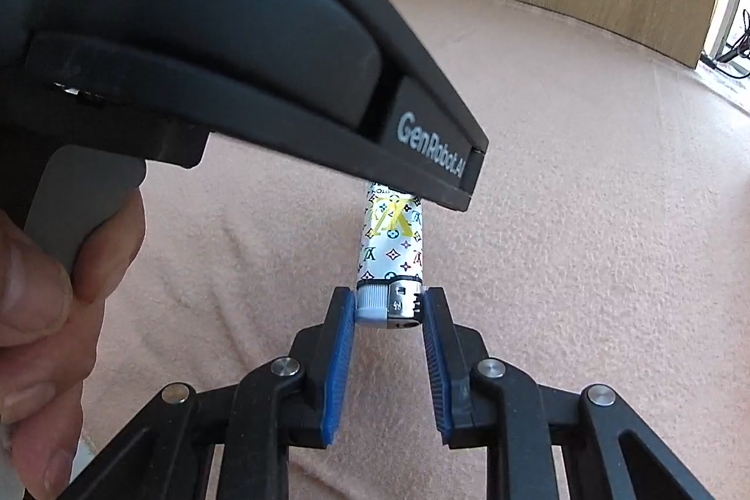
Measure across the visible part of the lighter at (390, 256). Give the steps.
Physical size ≈ 2.1 cm
Opposite edges: (359, 254), (422, 258)
Size in the image = √((422 − 359)² + (258 − 254)²) = 63 px
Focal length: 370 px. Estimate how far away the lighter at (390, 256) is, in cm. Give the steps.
Depth = focal length × physical size ÷ size in the image = 370 × 2.1 ÷ 63 = 12.3 cm
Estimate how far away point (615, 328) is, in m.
0.136
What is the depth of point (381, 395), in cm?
12.6
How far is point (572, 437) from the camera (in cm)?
6.3
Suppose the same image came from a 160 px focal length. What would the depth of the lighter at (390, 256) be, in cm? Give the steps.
Depth = focal length × physical size ÷ size in the image = 160 × 2.1 ÷ 63 = 5.3 cm
